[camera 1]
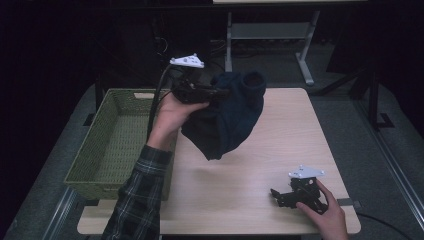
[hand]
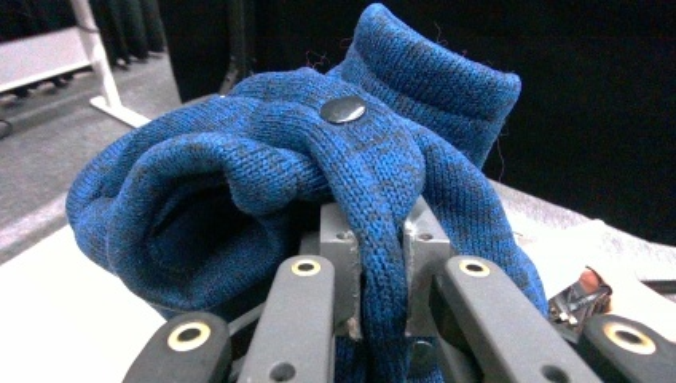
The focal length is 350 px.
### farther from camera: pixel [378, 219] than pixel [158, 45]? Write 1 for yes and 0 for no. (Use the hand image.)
0

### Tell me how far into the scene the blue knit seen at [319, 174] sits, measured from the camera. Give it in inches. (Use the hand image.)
About 3.6 in

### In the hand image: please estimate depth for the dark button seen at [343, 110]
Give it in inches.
About 3.8 in

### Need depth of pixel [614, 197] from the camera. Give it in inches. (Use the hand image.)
About 36.2 in

